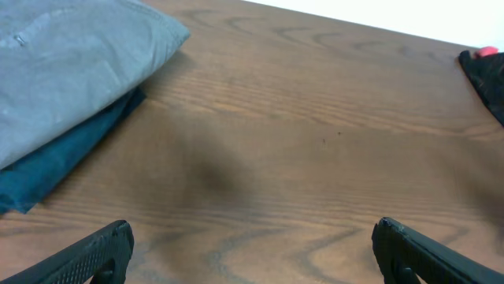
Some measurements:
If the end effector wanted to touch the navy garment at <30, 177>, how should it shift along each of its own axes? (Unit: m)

Using the gripper's own axes, the move from the fingertips to the navy garment at <30, 177> is 0.206 m left, 0.060 m down and 0.124 m forward.

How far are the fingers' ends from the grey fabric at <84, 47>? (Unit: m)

Measured from the fingertips, the grey fabric at <84, 47> is 0.300 m away.

